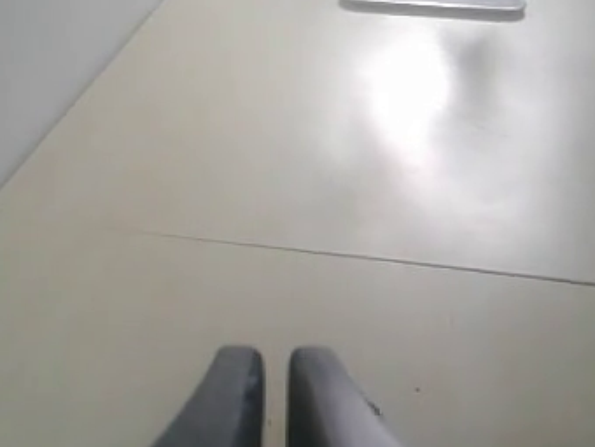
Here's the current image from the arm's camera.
Tell me how far it is between the surface at (328, 190) and the surface at (277, 169). A rough figure will do. -> 6 cm
How far into the scene is the surface at (328, 190), counting from the camera? A rough figure will do. -> 74 cm
What depth does the camera see the surface at (354, 262) at? A rough figure will do. -> 65 cm
Figure out whether the surface at (277, 169) or the surface at (163, 444) is nearer the camera. -> the surface at (163, 444)
Measure how far the surface at (354, 262) and the surface at (163, 444) are from each other. A rough figure will do. -> 57 cm
At what distance from the camera does the surface at (114, 177) appear? A rough figure will do. -> 75 cm
Find the distance between the surface at (266, 400) and the camera. A rough figure will do. -> 53 cm
